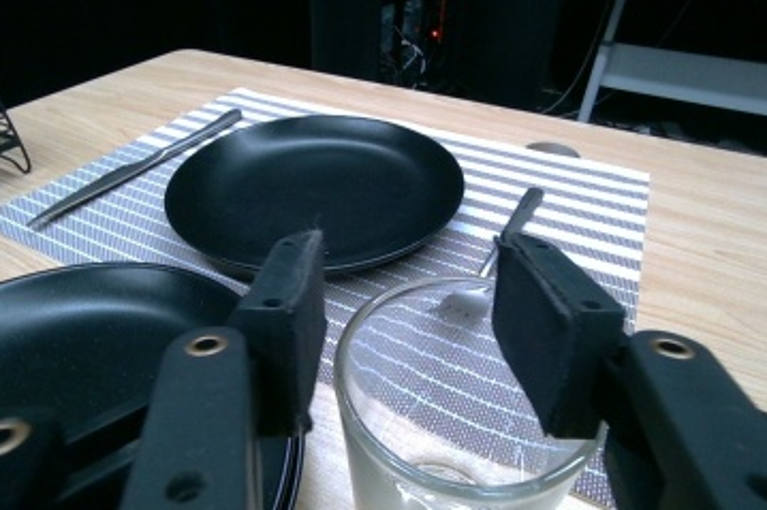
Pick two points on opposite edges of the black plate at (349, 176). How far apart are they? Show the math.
True size ≈ 20.4 cm
Edge pixels: (165, 194), (460, 194)
Size in the image = 460 − 165 = 295 px
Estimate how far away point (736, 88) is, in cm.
144.1
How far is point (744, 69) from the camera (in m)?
1.407
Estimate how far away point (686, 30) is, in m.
1.542
